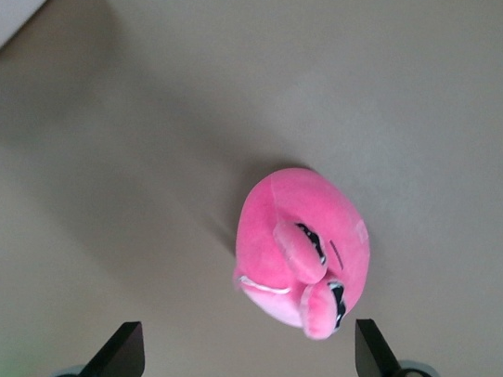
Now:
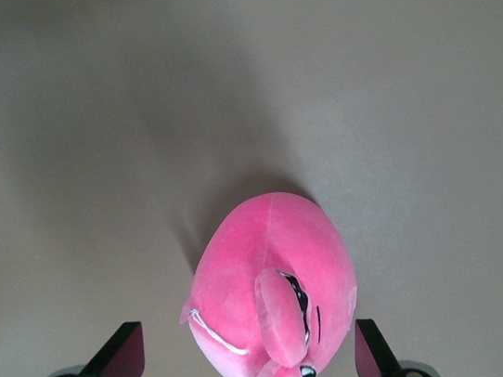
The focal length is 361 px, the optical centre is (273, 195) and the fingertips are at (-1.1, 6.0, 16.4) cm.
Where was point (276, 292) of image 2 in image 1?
[287, 233]
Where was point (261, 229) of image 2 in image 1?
[269, 200]
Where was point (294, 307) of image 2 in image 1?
[304, 239]
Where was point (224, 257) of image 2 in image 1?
[250, 231]
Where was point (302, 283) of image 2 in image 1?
[311, 227]
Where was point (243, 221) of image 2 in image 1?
[256, 200]
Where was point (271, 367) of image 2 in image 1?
[307, 290]
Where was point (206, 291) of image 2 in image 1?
[246, 259]
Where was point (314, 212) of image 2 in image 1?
[307, 174]
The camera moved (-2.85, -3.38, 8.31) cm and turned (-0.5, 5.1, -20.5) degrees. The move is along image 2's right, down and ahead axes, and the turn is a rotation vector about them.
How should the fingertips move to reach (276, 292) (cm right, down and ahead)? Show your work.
In image 1: (287, 233)
Lens distortion: small
Corrected for the turn = (287, 233) rotated by (0.5, -5.1, 20.5) degrees = (242, 227)
Shift in y = 227 - 292 = -65 px
Pixels from centre = 227 - 195 = 32 px
Depth = (focal length * move down - pixels from centre * move ahead) / shift = (361 * (-3.38) - 32 * 8.31) / (-65) = (-1220.18 - 265.92) / (-65) = -1486.1 / (-65) = 22.9 cm
Right of the camera = (x - centre x) * depth / focal length = (276 - 273) * 22.9 / 361 = 0.2 cm
Down from the camera = (y - centre y) * depth / focal length = (292 - 195) * 22.9 / 361 = 6.2 cm
Offset = (right, down, depth) - fingertips = (0.2, 6.2, 22.9) - (-1.1, 6.0, 16.4) = (1.3, 0.2, 6.5) cm
Would the fingertips close on that exact spot? no
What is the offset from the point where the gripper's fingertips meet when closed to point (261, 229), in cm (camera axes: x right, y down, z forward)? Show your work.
In image 1: (269, 200)
Lens distortion: small
Corrected for the turn = (269, 200) rotated by (0.5, -5.1, 20.5) degrees = (236, 189)
Shift in y = 189 - 229 = -40 px
Pixels from centre = 189 - 195 = -6 px
Depth = (focal length * move down - pixels from centre * move ahead) / shift = (361 * (-3.38) - (-6) * 8.31) / (-40) = (-1220.18 - (-49.86)) / (-40) = -1170.32 / (-40) = 29.3 cm
Right of the camera = (x - centre x) * depth / focal length = (261 - 273) * 29.3 / 361 = -1.0 cm
Down from the camera = (y - centre y) * depth / focal length = (229 - 195) * 29.3 / 361 = 2.8 cm
Offset = (right, down, depth) - fingertips = (-1.0, 2.8, 29.3) - (-1.1, 6.0, 16.4) = (0.1, -3.2, 12.9) cm
Would the fingertips close on that exact spot? no
